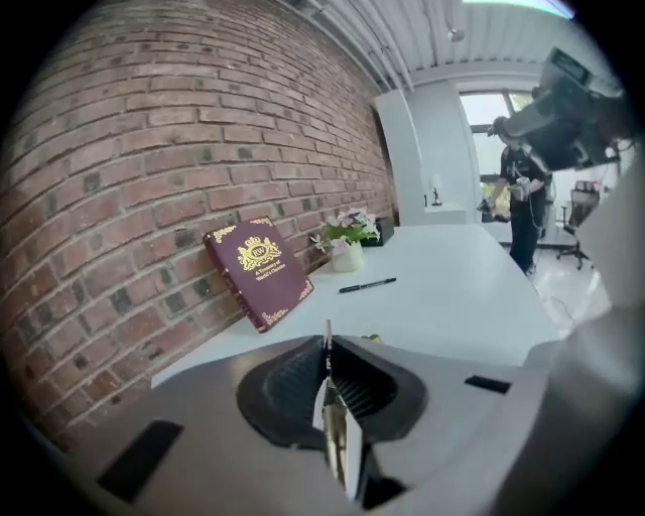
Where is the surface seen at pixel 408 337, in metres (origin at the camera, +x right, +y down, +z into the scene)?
(0.127, 0.120, 0.199)

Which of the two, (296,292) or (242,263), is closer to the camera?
(242,263)

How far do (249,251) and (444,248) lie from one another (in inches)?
23.15

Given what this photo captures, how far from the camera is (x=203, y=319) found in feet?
0.894

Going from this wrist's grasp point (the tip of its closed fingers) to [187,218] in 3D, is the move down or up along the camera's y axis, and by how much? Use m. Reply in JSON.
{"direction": "up", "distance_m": 0.138}

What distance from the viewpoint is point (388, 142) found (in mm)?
1088

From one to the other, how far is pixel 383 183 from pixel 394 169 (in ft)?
0.655

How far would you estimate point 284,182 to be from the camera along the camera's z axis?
0.437 m

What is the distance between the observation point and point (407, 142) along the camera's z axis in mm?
1005

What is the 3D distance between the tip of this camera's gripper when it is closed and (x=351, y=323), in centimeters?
16.8

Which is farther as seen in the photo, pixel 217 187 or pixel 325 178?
pixel 325 178

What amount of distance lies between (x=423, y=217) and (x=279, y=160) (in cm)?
128.3

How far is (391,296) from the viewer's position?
29.9 cm

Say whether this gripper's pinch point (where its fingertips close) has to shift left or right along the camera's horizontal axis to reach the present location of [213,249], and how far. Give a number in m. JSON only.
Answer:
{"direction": "left", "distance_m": 0.220}

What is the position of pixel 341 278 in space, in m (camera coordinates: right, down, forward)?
(0.047, 0.058, 0.431)

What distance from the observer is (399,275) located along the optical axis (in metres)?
0.366

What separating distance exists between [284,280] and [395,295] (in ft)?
0.786

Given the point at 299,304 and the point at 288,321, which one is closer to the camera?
the point at 288,321

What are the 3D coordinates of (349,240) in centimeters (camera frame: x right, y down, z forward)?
(7.2, -5.3, 43.7)

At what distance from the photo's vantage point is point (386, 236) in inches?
25.17

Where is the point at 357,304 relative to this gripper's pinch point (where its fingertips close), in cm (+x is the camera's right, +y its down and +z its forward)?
(6.0, 4.3, 19.4)

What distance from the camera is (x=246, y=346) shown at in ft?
0.834

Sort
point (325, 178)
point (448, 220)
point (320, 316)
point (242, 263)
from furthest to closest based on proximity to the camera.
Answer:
point (448, 220), point (325, 178), point (320, 316), point (242, 263)

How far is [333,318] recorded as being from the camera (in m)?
0.282

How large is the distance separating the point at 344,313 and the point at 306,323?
0.250 feet

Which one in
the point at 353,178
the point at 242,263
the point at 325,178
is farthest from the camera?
the point at 353,178

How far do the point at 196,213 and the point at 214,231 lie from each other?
7.3 cm
